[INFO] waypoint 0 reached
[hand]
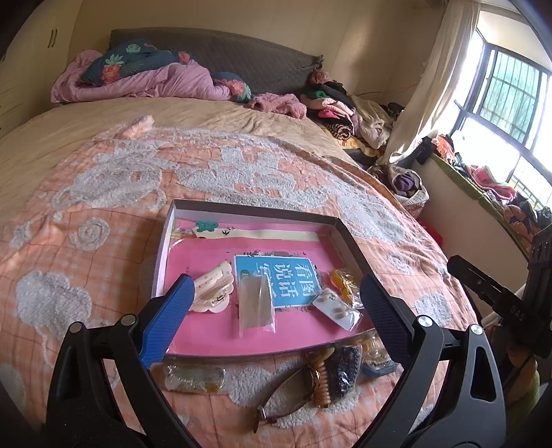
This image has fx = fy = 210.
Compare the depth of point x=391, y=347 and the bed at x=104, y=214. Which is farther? The bed at x=104, y=214 is further away.
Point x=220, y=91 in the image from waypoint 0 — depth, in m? The camera is 1.214 m from point x=220, y=91 in the image from waypoint 0.
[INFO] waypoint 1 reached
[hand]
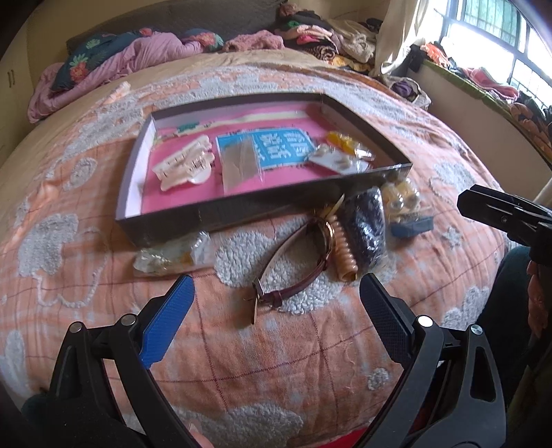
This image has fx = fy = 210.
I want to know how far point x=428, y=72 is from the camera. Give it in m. It's about 1.113 m away.
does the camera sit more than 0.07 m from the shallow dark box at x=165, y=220 yes
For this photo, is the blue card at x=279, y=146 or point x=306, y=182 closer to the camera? Point x=306, y=182, by the look of it.
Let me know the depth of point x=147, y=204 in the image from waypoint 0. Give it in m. Depth: 0.315 m.
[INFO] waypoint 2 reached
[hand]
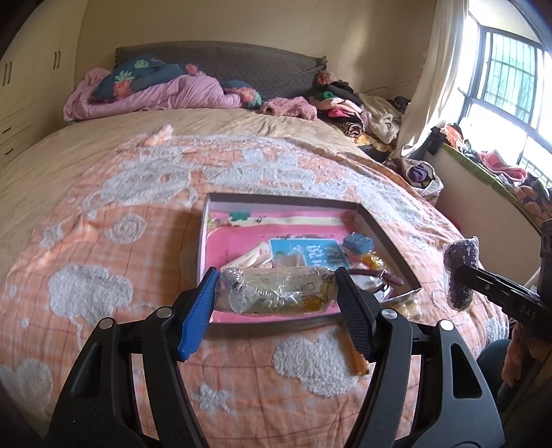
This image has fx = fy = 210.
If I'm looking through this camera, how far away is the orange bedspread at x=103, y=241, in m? Its depth is about 0.250 m.
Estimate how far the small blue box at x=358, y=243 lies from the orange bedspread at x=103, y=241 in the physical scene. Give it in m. Looks like 0.402 m.
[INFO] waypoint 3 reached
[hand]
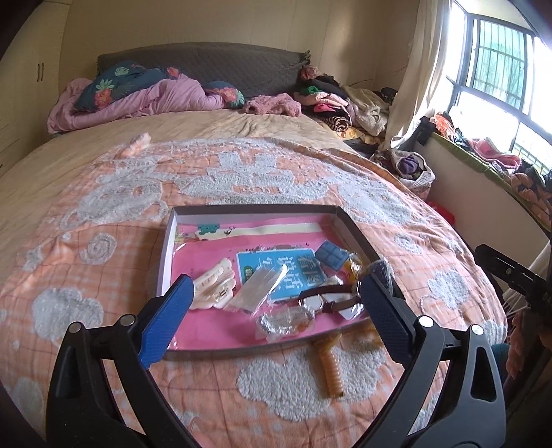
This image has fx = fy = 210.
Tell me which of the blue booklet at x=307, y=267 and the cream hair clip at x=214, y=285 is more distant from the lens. The blue booklet is farther.
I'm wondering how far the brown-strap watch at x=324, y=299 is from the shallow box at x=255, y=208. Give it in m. It's about 0.186 m.
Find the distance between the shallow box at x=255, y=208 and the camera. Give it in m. Its depth is about 0.358 m.
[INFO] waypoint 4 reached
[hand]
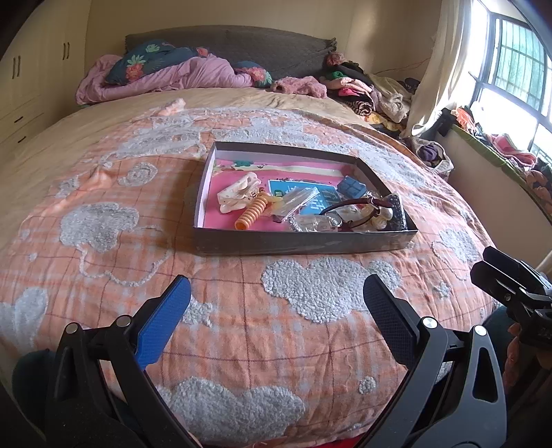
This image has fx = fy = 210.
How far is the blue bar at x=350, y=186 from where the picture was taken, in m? Estimated at 0.327 m.
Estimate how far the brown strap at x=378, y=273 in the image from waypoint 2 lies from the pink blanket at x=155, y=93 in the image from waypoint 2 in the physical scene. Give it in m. Best guess: 1.503 m.
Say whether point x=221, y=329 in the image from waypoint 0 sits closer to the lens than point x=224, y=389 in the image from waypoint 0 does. no
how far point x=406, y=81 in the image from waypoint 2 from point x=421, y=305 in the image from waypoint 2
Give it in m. That's roughly 2.328 m.
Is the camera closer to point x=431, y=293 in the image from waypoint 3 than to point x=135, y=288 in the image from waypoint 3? no
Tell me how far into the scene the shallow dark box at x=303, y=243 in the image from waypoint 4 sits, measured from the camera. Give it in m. 0.232 m.
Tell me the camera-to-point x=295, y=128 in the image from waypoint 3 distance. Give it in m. Approximately 1.119 m.
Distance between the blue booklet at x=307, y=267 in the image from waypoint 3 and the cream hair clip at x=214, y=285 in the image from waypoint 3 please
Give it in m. It's about 0.139 m.
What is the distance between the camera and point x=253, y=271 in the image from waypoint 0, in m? Close to 0.286 m.
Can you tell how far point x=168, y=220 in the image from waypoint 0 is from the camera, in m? 0.272 m, roughly.
